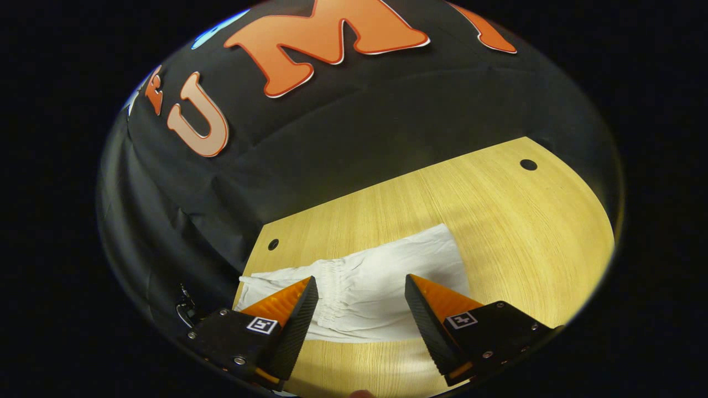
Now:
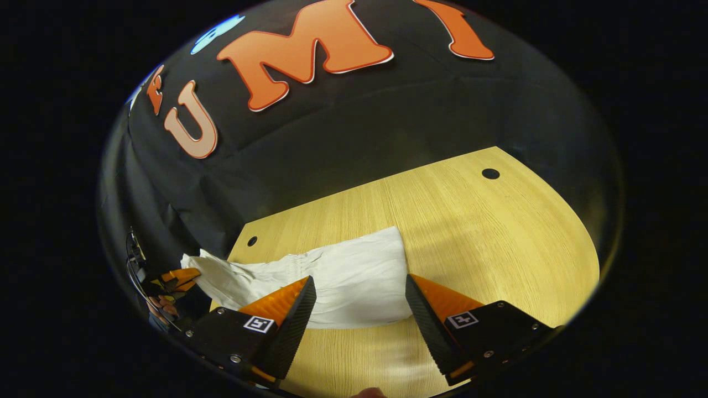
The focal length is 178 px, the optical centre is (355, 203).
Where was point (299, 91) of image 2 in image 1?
[326, 73]
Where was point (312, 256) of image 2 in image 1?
[352, 262]
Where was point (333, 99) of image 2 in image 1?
[365, 82]
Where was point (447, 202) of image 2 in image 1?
[492, 195]
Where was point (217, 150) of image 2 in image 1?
[228, 146]
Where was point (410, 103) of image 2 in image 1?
[447, 89]
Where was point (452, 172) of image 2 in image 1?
[490, 163]
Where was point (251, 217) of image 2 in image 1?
[270, 218]
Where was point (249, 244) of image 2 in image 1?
[269, 248]
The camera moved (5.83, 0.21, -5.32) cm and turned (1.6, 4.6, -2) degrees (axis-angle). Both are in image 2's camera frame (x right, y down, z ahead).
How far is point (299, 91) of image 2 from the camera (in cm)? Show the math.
Match in image 1: (326, 73)
Lens distortion: too large to triangulate
Estimated depth ~ 32.2 cm
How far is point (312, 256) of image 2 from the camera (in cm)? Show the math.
Match in image 1: (352, 262)
Lens distortion: too large to triangulate
Estimated depth ~ 36.4 cm
